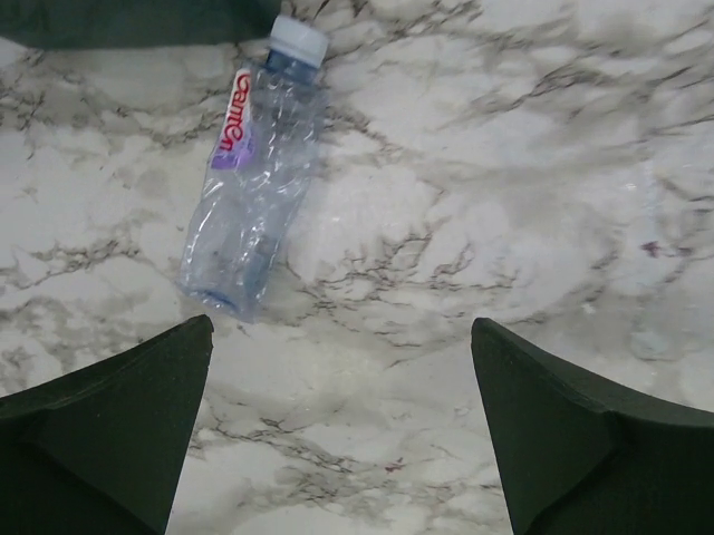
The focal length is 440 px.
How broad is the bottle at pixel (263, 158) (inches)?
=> ~2.4 inches
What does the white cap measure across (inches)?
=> ~0.7 inches
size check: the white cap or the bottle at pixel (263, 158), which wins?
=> the bottle
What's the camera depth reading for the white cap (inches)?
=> ~9.3 inches
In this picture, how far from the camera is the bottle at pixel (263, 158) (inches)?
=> ~10.8 inches
